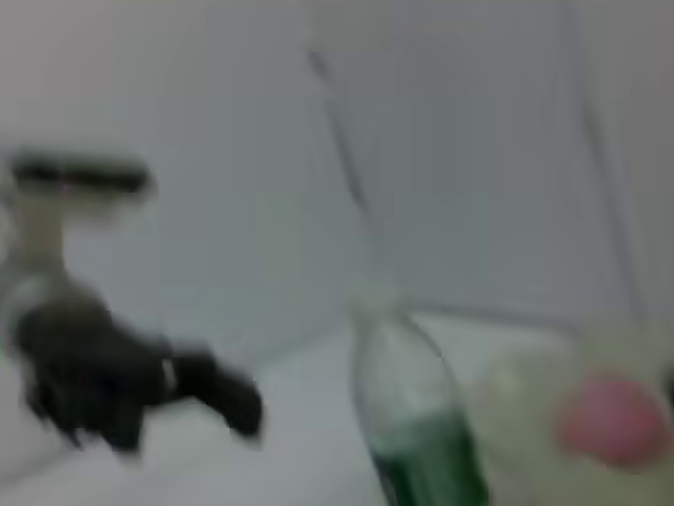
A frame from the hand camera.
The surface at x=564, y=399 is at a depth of 60.5 cm.
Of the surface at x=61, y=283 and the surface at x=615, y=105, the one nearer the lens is the surface at x=61, y=283.
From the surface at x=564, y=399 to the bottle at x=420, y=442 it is 16.9 cm.
